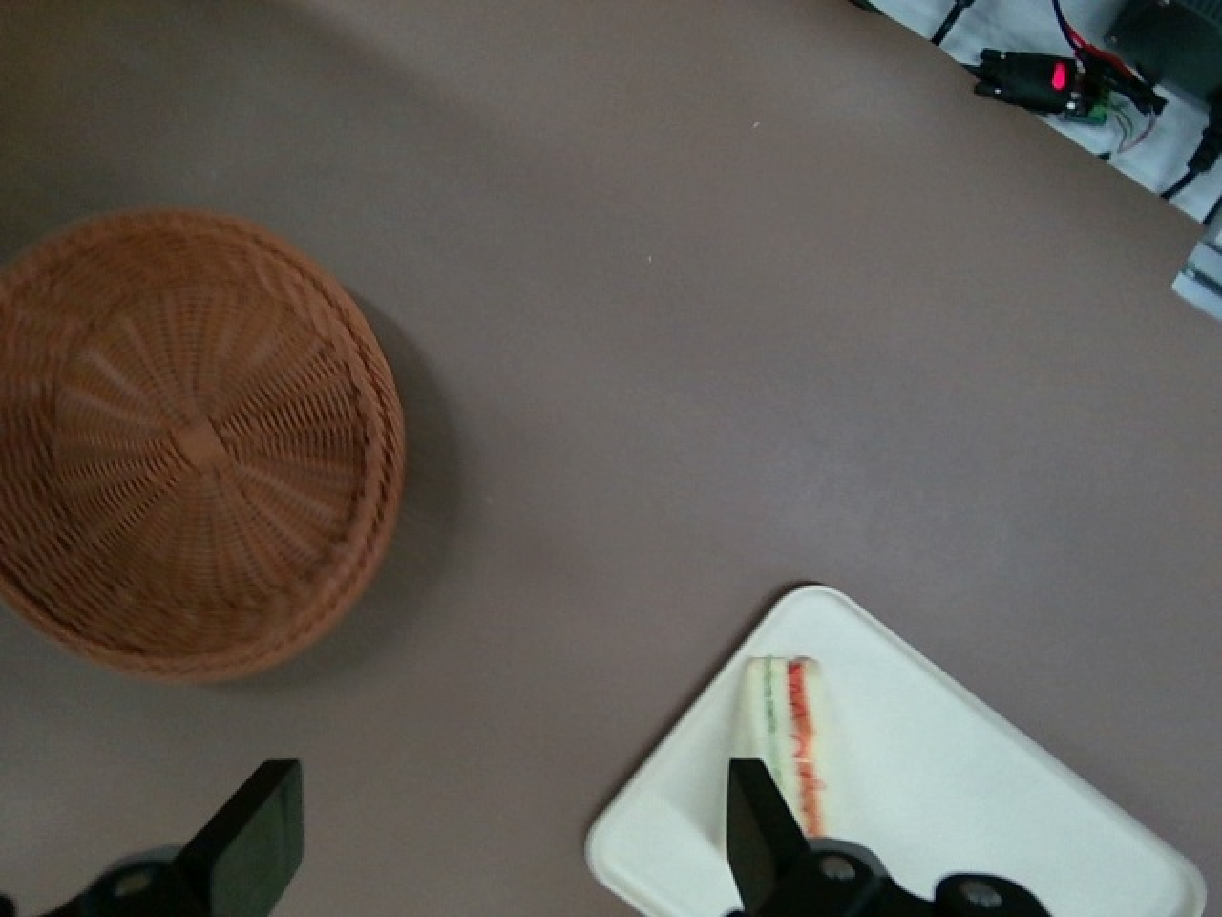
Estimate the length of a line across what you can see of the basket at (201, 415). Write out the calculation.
Physical size: about 28.7 cm
Edges: (202, 213), (202, 681)
Size in pixels = 681 - 213 = 468 px
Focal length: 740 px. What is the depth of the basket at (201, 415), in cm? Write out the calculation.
Depth = focal length * physical size / size in pixels = 740 * 28.7 / 468 = 45.4 cm
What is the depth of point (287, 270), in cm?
44.7
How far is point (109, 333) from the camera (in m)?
0.485
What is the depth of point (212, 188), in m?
0.491
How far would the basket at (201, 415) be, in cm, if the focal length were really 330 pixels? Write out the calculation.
Depth = focal length * physical size / size in pixels = 330 * 28.7 / 468 = 20.2 cm
